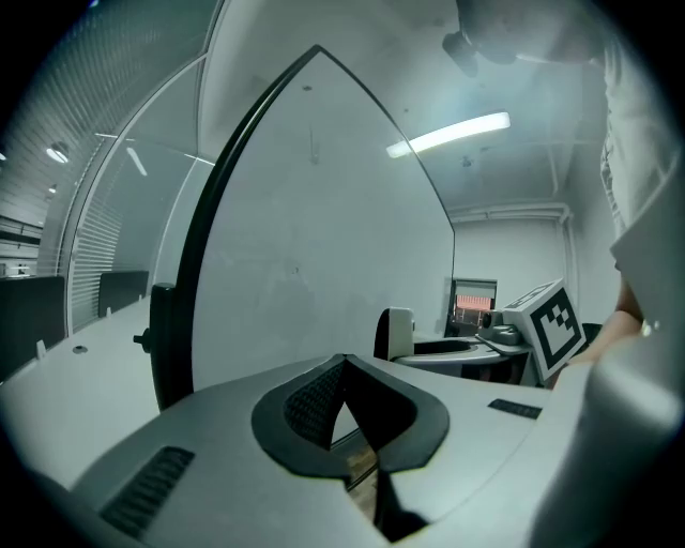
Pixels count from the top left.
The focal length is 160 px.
Q1. distance camera the spot at pixel 474,187
Give it in millimeters.
A1. 1939 mm

Q2. I'd like the distance from the camera to the spot at pixel 390,257. Give it in millimeters.
A2. 361 mm

Q3. Which is closer to where the photo was taken from, the spot at pixel 280,301 or the spot at pixel 204,246?
A3. the spot at pixel 204,246

